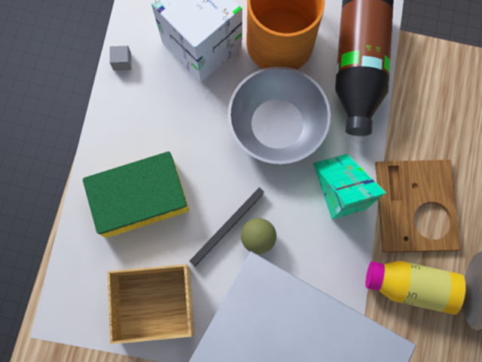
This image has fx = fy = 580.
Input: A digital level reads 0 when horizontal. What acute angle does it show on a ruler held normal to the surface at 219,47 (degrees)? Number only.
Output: 0
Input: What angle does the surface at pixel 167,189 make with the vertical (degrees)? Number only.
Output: 90
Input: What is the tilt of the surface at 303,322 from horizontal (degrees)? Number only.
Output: 0
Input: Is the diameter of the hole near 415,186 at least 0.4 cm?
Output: Yep.
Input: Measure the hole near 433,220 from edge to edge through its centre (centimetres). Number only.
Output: 4.4
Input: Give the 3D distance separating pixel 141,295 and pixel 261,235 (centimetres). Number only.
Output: 15.0
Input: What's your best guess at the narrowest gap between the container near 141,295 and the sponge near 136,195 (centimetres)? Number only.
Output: 4.3
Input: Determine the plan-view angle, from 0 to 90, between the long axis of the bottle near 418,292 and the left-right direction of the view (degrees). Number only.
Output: 12
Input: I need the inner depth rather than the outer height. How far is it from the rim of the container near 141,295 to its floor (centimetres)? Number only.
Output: 4.9
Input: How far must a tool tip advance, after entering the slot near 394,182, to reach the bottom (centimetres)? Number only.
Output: 0.7
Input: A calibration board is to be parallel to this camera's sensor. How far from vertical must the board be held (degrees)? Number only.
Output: 77
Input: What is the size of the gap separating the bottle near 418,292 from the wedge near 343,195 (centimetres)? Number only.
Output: 5.8
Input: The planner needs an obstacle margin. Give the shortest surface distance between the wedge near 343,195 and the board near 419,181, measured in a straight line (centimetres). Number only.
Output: 1.4
